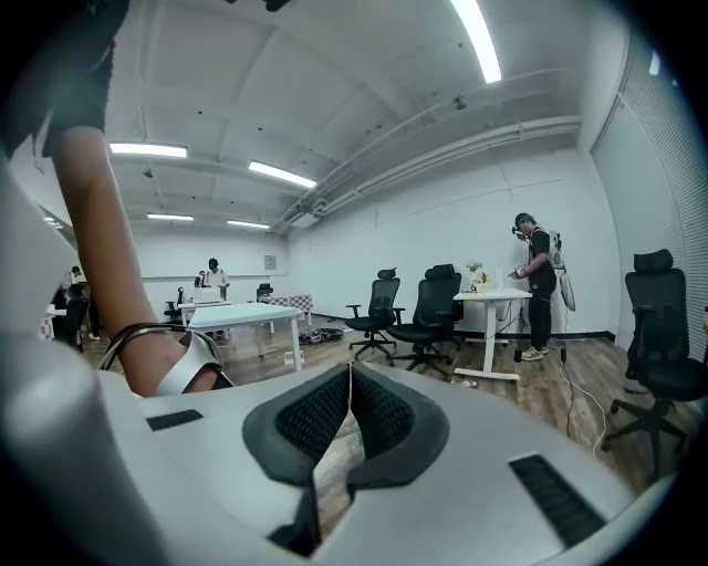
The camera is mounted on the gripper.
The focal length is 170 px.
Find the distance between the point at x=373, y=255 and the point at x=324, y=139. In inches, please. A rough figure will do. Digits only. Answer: 96
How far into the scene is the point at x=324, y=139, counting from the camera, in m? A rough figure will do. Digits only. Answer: 2.50
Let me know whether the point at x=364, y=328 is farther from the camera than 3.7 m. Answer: No.
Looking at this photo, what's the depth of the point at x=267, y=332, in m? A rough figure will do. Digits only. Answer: 3.20
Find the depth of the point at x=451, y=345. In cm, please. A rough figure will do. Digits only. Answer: 194
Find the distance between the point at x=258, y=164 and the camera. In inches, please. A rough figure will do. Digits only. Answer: 77
